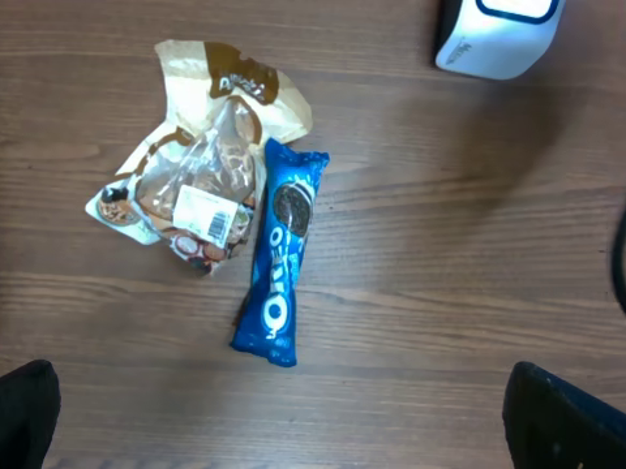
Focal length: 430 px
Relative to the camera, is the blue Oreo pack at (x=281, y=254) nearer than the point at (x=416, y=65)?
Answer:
yes
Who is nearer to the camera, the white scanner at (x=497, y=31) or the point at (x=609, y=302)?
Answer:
white scanner at (x=497, y=31)
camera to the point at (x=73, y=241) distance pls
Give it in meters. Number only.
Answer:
0.372
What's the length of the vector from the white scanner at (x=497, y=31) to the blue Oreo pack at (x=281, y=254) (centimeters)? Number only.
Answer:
27.3
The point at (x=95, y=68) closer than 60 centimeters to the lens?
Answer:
yes
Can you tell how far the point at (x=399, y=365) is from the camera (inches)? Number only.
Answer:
16.2
